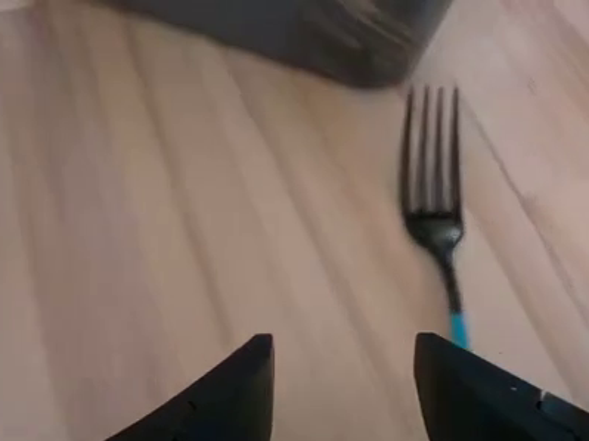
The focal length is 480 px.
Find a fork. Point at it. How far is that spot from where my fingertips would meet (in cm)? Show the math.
Where the fingertips would meet: pixel (353, 350), depth: about 10.9 cm
Fork: pixel (430, 182), depth: about 17.0 cm
Ahead = object depth - fingertip depth = 17.0 - 10.9 = 6.1 cm
Right of the fingertips: about 3.3 cm
Down from the fingertips: about -4.9 cm
Distance = sqrt(ahead^2 + right^2 + down^2) = sqrt(6.1^2 + 3.3^2 + (-4.9)^2) = 8.5 cm
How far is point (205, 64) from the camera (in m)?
0.18
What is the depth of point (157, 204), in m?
0.16
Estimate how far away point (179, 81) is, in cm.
18.0
